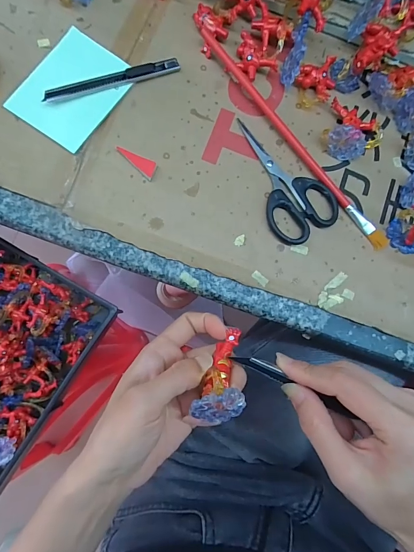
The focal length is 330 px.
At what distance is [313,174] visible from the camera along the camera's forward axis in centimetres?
31.3

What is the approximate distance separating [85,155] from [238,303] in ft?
0.62

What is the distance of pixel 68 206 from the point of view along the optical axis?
0.942 ft

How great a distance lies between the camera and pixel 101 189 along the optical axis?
0.958ft

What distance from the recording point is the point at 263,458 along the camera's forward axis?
342mm

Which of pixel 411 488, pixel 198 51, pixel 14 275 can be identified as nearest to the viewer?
pixel 411 488

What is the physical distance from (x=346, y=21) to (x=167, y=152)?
0.739 ft

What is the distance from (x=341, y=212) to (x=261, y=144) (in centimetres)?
9.9

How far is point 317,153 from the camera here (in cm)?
32.0

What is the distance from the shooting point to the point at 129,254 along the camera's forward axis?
293 millimetres

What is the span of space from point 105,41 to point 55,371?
413 millimetres

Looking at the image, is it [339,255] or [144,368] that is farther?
[339,255]

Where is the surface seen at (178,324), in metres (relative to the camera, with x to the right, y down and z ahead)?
(-0.022, 0.036, 0.249)

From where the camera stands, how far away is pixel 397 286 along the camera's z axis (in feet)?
1.00

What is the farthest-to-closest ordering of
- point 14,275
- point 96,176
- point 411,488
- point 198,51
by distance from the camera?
point 14,275, point 198,51, point 96,176, point 411,488

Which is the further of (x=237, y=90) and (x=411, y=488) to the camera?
(x=237, y=90)

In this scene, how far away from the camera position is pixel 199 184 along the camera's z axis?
0.989 feet

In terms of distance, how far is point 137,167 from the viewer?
0.30 metres

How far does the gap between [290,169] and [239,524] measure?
33.7 cm

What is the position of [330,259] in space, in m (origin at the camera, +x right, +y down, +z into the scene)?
(0.113, -0.015, 0.305)

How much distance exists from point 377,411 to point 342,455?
0.117ft

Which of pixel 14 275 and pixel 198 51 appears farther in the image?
pixel 14 275

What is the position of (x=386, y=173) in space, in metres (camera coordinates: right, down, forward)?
(0.177, -0.101, 0.325)
